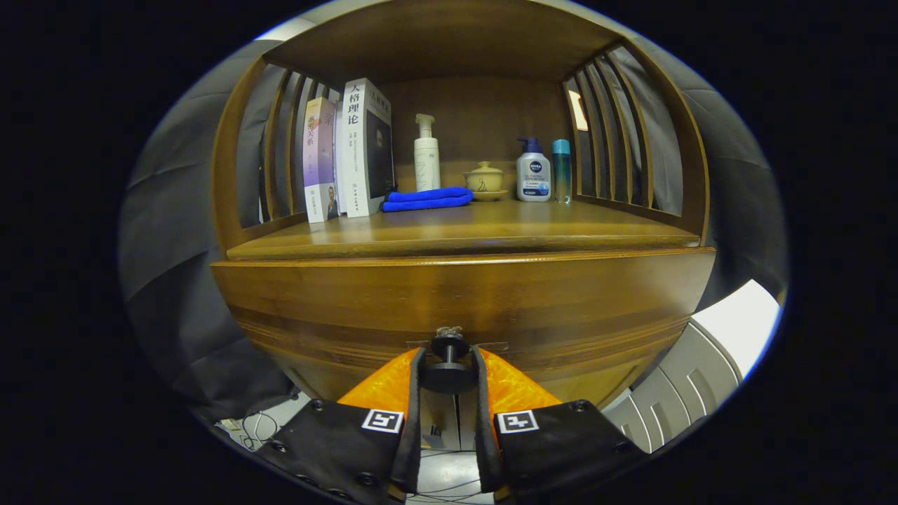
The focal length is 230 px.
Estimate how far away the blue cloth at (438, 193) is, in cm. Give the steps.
Actual size ≈ 12.6 cm
Opposite edges: (387, 197), (471, 191)
Size in the image = √((471 − 387)² + (197 − 191)²) = 84 px
Depth = focal length × actual size / size in the image = 230 × 12.6 / 84 = 34.5 cm
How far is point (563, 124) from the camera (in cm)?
38.5
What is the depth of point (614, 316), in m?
0.14
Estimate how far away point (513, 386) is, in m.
0.09
